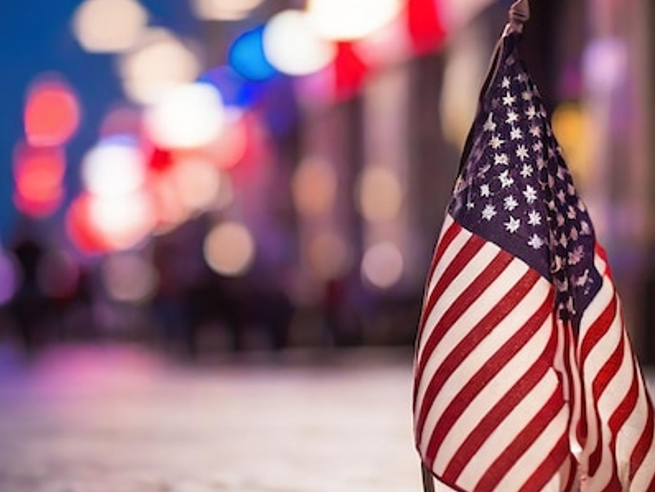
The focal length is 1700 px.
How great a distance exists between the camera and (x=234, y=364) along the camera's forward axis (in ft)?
72.9

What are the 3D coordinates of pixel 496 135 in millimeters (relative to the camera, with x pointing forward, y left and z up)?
(4226, -419, 274)

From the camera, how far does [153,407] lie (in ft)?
41.0

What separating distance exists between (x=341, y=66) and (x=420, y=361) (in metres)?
25.1

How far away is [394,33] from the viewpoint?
2599 cm

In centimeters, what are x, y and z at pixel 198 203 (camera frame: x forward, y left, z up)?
(4551, 343, 114)

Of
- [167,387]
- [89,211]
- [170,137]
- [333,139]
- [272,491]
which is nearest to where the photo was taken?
[272,491]

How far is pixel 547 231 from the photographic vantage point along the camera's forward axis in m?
4.14

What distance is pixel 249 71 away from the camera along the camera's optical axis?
3349 centimetres

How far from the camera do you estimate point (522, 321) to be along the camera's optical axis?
13.3 ft

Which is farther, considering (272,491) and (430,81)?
(430,81)

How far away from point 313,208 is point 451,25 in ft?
36.5

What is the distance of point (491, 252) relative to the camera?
411cm

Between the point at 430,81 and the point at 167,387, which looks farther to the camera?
the point at 430,81

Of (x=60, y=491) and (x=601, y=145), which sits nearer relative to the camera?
(x=60, y=491)

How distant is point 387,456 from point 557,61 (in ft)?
41.5

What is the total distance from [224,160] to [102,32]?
93.7 ft

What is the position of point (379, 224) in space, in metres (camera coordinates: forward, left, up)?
(28.05, -0.85, 0.35)

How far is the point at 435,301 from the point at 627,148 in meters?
12.9

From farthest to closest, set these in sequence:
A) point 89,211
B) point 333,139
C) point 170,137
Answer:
1. point 89,211
2. point 170,137
3. point 333,139

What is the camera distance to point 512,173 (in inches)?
164

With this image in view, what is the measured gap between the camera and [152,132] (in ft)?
158

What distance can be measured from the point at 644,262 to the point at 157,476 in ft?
32.1
